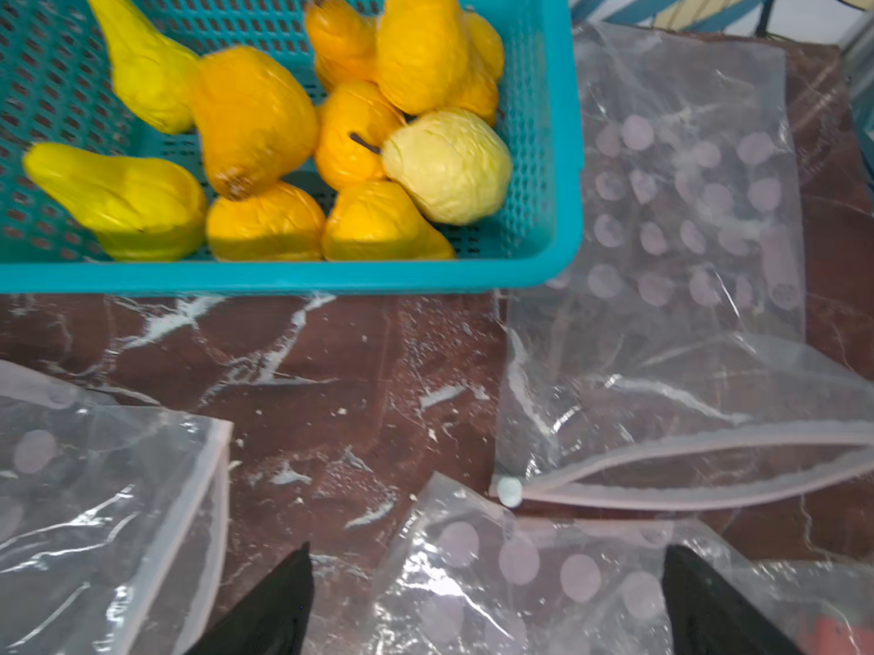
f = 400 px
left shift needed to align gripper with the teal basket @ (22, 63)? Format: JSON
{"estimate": true}
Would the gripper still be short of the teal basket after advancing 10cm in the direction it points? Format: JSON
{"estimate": true}
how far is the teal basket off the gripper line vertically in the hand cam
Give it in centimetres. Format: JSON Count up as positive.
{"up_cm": 12.4}
